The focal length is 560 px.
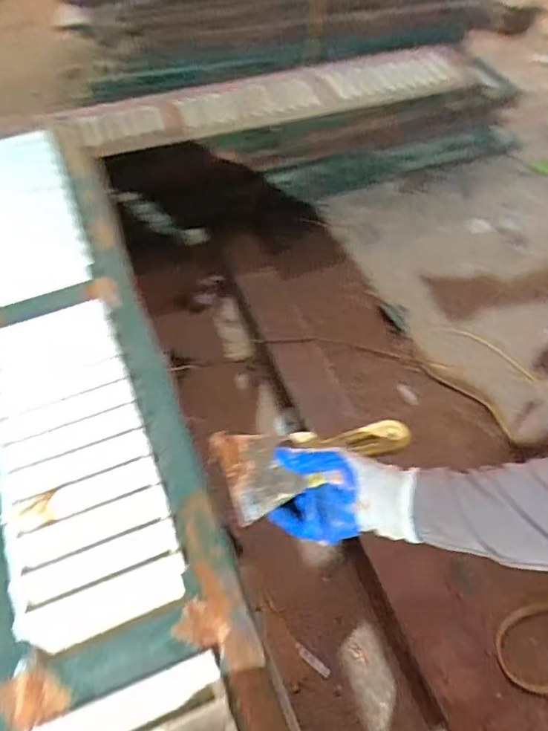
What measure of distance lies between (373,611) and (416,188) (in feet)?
5.628

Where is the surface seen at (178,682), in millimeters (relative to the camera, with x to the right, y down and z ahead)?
(-91, 303, 535)

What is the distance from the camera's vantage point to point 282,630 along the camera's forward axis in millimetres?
1235

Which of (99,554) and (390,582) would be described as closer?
(99,554)

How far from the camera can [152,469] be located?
0.666m

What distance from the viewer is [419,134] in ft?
7.346

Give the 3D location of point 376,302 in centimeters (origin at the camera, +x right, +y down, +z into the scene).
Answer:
(32.9, -20.2, 179.8)

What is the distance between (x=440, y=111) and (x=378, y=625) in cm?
196.7

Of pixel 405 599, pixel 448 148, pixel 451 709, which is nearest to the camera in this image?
pixel 451 709

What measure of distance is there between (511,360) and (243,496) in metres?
1.371

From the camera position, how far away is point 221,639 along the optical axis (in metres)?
0.555

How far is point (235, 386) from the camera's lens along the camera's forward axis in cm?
168.2

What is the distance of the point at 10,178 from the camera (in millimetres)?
1141

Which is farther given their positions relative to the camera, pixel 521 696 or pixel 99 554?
pixel 521 696

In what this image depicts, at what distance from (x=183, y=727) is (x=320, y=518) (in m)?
0.221

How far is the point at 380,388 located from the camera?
1683 millimetres

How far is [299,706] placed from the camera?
3.756ft

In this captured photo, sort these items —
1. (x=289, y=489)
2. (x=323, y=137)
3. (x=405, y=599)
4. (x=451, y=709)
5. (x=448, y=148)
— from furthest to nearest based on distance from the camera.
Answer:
(x=448, y=148)
(x=323, y=137)
(x=405, y=599)
(x=451, y=709)
(x=289, y=489)

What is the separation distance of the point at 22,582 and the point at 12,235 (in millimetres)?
896

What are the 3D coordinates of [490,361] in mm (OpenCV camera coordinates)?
(656, -12, 1693)

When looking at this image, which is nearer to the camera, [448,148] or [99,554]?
[99,554]

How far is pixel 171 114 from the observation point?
5.378 feet

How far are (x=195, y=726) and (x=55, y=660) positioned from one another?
15.9 cm
